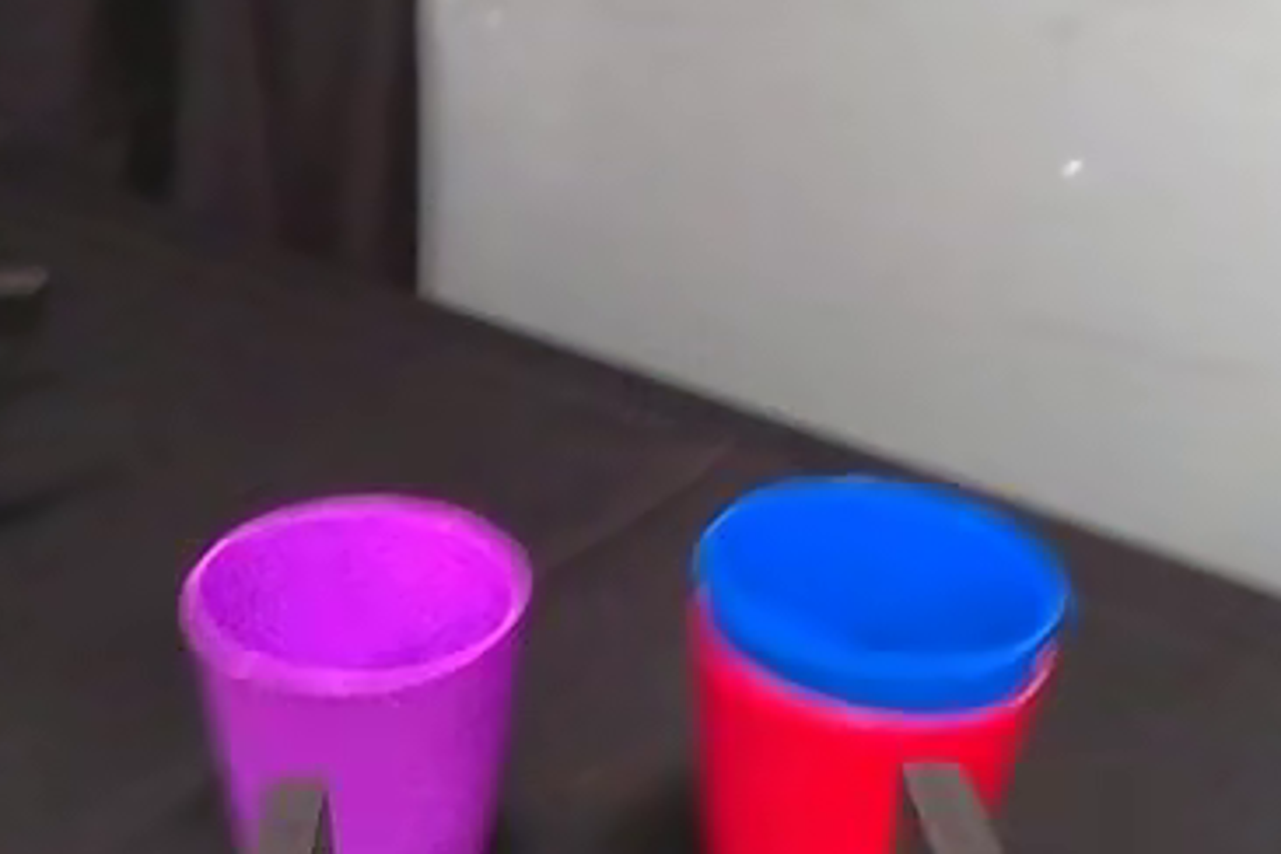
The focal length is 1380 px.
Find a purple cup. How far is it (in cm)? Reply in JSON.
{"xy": [351, 624], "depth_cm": 29.5}
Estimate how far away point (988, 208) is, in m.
0.750
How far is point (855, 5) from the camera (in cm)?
76.5
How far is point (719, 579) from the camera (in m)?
0.247
